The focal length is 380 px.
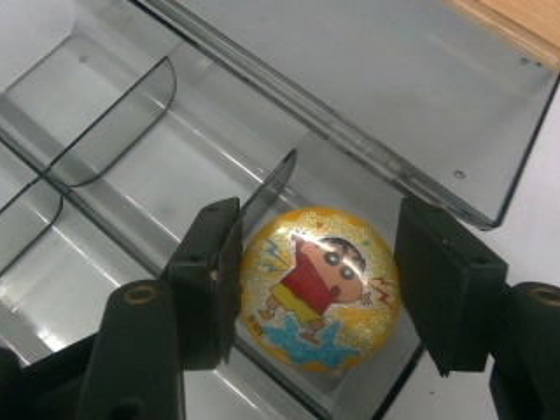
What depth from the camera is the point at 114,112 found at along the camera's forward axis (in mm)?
134

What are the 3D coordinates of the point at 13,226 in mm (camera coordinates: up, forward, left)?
(-6, 128, 90)

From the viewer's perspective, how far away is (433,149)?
157mm

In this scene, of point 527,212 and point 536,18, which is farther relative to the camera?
point 536,18

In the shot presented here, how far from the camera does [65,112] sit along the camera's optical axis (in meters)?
0.157

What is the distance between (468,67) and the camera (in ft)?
0.557

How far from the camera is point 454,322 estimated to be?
0.069 metres

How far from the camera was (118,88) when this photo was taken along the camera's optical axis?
16.0cm

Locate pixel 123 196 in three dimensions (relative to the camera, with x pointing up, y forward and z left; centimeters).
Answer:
(0.5, 14.4, 5.9)

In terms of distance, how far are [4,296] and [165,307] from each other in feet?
0.354

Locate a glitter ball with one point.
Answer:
[317, 289]

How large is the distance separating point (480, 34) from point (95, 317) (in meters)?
0.203

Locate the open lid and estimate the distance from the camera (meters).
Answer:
[399, 97], 0.165 meters

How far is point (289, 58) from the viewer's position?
17.0 centimetres

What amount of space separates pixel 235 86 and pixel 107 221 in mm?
71

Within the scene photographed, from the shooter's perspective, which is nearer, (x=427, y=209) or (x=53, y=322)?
(x=427, y=209)

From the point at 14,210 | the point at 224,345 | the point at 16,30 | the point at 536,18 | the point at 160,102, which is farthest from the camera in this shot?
the point at 536,18

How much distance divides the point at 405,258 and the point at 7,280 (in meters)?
0.137

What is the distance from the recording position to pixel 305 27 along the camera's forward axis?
0.175 metres
